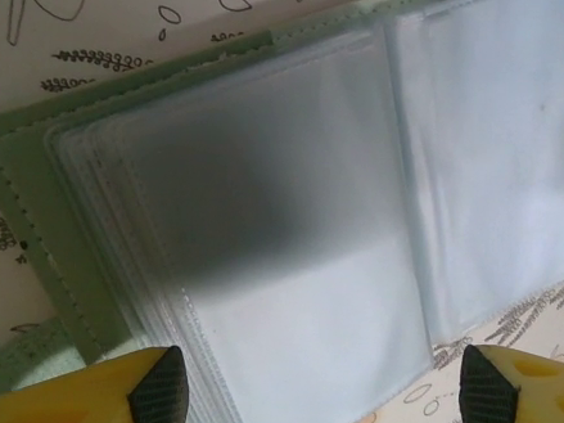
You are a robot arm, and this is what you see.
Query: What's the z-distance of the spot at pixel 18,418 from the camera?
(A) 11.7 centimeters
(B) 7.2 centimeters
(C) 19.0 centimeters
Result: B
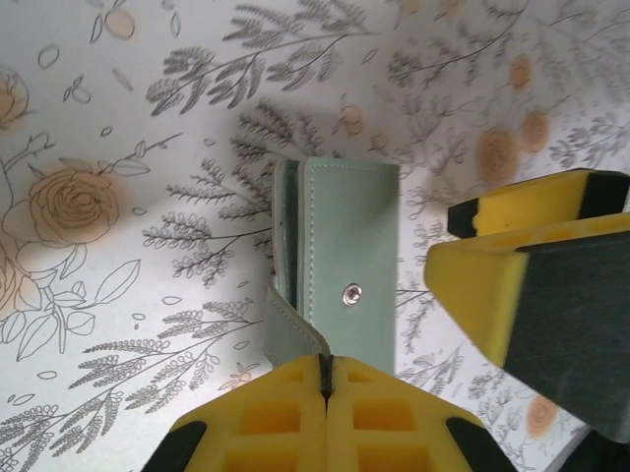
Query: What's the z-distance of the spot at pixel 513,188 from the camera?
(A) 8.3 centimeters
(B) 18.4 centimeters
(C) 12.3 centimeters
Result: B
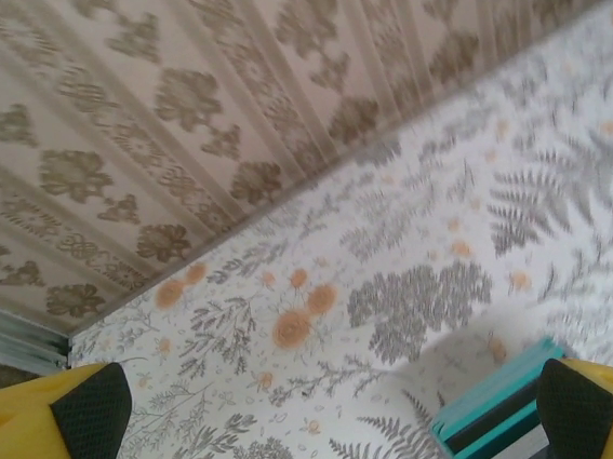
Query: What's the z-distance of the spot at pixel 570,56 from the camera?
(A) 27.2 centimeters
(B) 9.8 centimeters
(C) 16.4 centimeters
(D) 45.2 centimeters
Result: D
